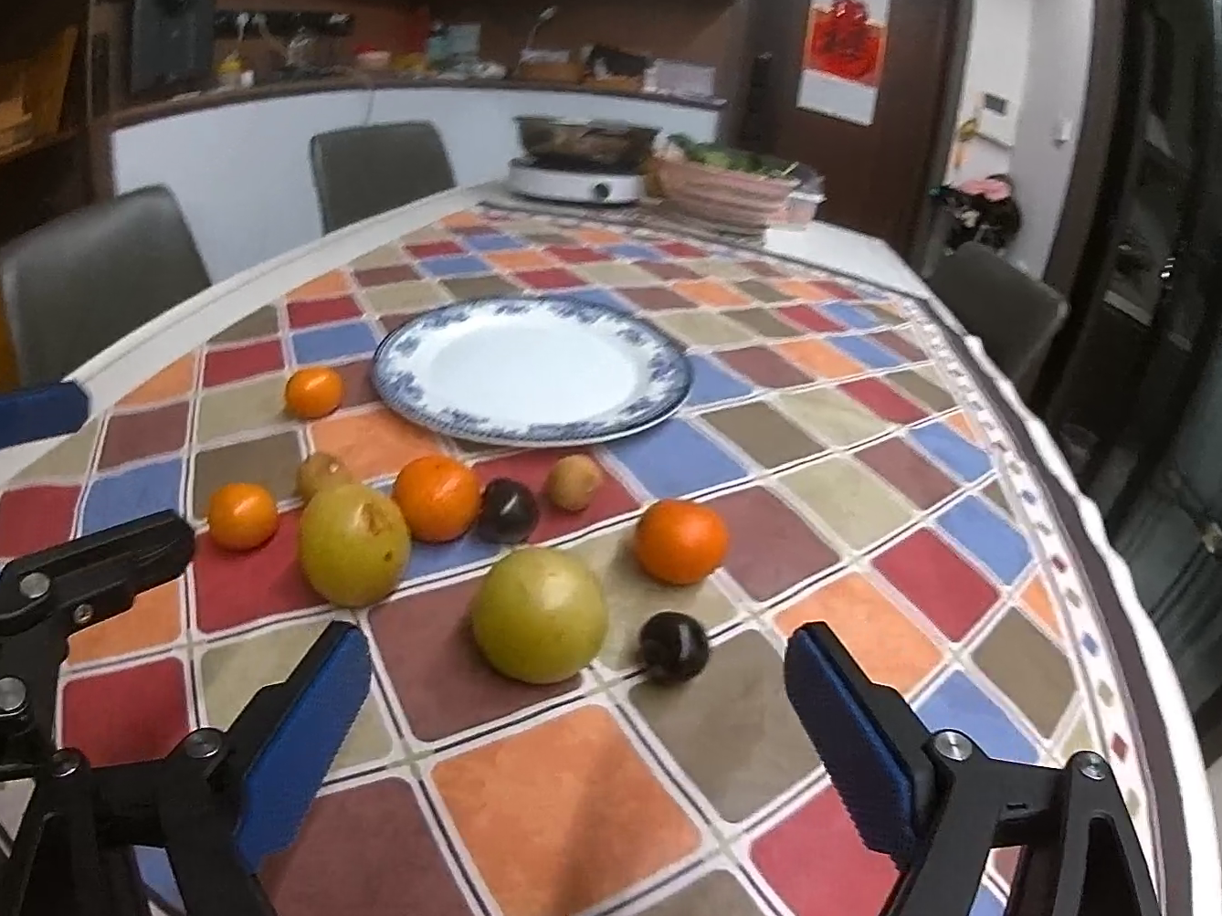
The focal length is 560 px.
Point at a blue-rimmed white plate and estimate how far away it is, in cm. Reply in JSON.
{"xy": [405, 385], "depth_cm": 33.8}
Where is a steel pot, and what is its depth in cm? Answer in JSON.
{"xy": [584, 157], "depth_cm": 82.8}
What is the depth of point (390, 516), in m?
0.21
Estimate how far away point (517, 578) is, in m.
0.19
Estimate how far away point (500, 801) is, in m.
0.16
